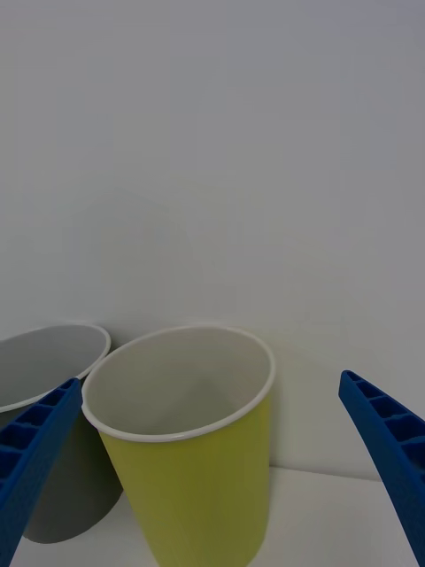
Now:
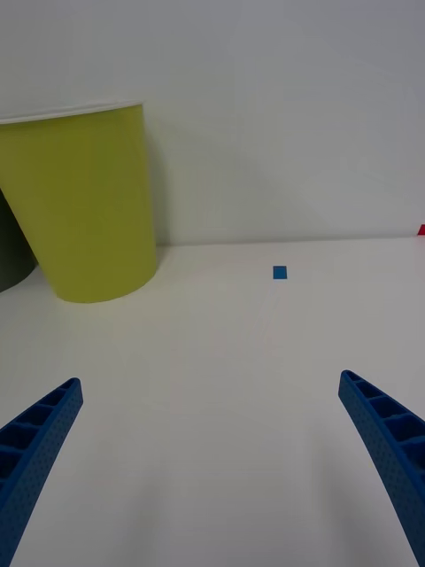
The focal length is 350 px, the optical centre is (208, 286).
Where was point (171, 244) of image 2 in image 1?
[278, 463]
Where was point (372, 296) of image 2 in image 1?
out of view
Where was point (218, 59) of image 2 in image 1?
[357, 302]
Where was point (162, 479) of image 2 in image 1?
out of view
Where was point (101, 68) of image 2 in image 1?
[220, 298]
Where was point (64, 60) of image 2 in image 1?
[181, 287]
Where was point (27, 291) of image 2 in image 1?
[119, 531]
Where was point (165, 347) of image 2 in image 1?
out of view
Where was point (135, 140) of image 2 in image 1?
[265, 419]
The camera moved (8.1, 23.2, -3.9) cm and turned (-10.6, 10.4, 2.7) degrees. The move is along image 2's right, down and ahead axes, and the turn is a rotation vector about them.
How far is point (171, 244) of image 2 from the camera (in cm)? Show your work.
Same point in image 1: (278, 463)
Lens distortion: small
Without the rotation = (278, 463) rotated by (10.6, -10.4, -2.7) degrees = (217, 383)
Shift in y = 383 − 244 = 139 px
Pixels from centre = 383 − 286 = 97 px
Depth = (focal length × move down − pixels from centre × move ahead) ÷ shift = (350 × 23.2 − 97 × (-3.9)) ÷ 139 = (8120 − (-378.3)) ÷ 139 = 8498.3 ÷ 139 = 61.1 cm
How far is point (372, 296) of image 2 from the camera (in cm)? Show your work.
Same point in image 1: out of view, so can't triangulate
Depth ≈ 42.8 cm
